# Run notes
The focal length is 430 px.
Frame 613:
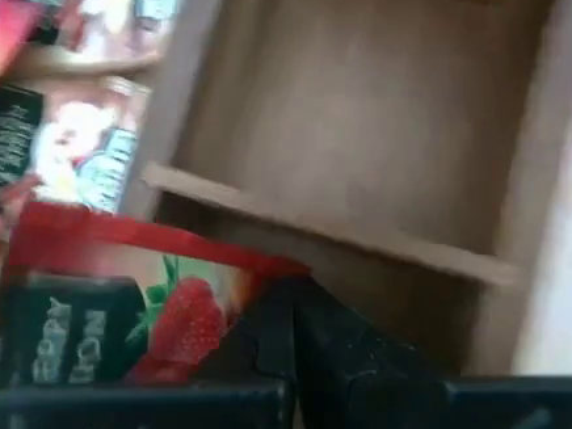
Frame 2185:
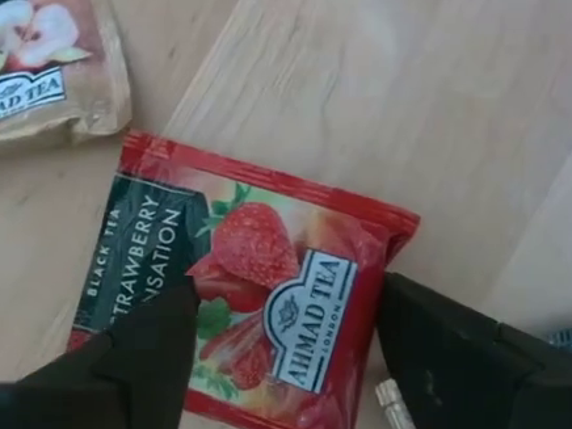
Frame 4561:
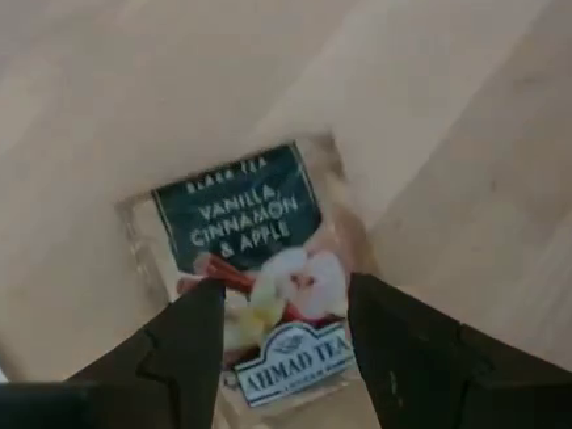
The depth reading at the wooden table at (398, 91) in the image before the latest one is 4in.
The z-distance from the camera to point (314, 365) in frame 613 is 3in.
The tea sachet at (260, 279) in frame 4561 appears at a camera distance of 5in.
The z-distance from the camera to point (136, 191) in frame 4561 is 5in.
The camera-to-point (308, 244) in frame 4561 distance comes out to 5in.
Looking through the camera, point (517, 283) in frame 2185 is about 4in away.
